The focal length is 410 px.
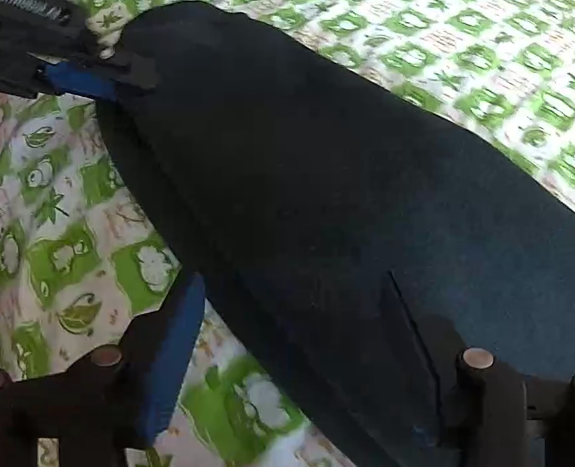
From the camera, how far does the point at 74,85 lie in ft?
0.608

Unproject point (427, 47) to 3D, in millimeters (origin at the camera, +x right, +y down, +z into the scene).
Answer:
(110, -142, 281)

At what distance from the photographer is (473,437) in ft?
0.199

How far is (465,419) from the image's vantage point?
0.069 meters

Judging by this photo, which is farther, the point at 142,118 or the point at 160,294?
the point at 142,118

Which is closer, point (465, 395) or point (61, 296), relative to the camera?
point (465, 395)

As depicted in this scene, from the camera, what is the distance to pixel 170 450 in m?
0.129

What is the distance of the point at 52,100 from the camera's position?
257 millimetres

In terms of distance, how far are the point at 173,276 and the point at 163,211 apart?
0.110 feet

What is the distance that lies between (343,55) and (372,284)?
199 mm

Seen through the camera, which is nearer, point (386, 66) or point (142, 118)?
point (142, 118)

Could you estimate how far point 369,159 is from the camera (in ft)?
0.592

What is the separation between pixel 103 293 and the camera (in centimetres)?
16.9

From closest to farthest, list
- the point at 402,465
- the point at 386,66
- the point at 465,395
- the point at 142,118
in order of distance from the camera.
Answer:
the point at 465,395, the point at 402,465, the point at 142,118, the point at 386,66

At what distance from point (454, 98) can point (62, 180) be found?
25.2 cm

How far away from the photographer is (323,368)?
0.135m

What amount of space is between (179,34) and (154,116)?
3.60 inches

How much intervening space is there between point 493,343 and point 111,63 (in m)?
0.223

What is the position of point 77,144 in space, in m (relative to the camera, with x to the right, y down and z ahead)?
(-0.132, -0.052, 0.228)

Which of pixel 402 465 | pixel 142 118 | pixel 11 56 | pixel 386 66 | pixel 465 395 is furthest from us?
pixel 386 66

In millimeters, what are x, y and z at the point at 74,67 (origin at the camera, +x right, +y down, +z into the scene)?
(-112, -83, 180)

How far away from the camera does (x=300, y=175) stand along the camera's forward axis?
17.9 centimetres

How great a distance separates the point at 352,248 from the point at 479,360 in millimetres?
84
